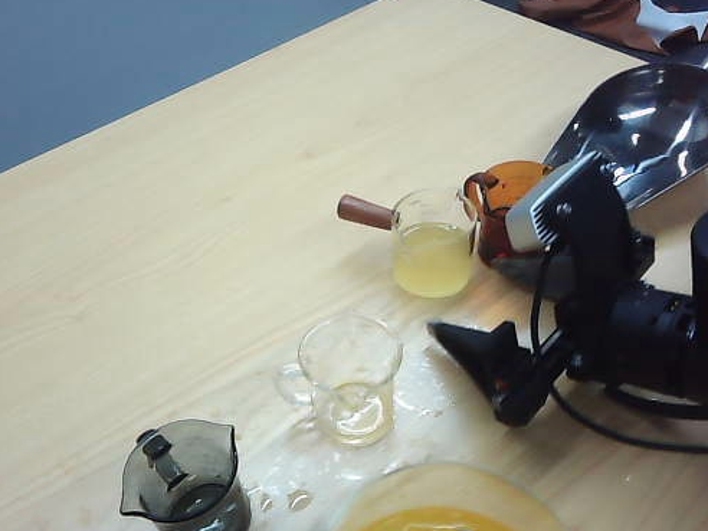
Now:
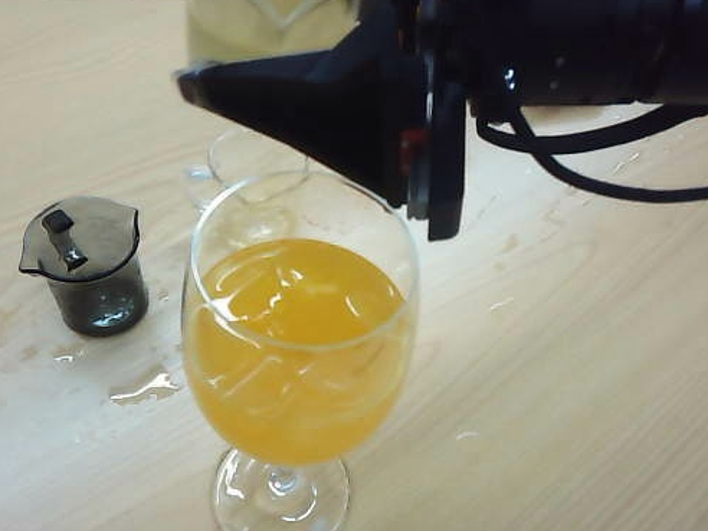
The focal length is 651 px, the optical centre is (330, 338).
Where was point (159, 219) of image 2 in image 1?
[253, 414]
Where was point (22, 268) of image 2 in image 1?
[123, 511]
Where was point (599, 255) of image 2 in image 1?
out of view
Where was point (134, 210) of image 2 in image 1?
[230, 427]
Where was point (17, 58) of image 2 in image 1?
[107, 266]
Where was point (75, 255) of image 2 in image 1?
[176, 472]
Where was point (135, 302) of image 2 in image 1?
[238, 518]
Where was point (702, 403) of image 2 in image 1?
out of view
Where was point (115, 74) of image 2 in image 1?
[199, 268]
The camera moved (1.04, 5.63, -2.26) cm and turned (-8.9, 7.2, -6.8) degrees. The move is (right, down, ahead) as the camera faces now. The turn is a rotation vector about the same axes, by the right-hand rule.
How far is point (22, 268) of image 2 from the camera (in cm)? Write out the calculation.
In image 1: (123, 511)
Lens distortion: small
With the camera's turn undone = (123, 511) rotated by (8.9, -7.2, 6.8) degrees = (22, 381)
Shift in y = 381 − 268 = 113 px
Pixels from centre = 381 − 338 = 43 px
Depth = (focal length × move down − pixels from centre × move ahead) / shift = (651 × 5.63 − 43 × (-2.26)) / 113 = (3665.13 − (-97.18)) / 113 = 3762.31 / 113 = 33.3 cm
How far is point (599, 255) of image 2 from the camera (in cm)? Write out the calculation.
In image 1: out of view, so can't triangulate
Depth ≈ 46.4 cm
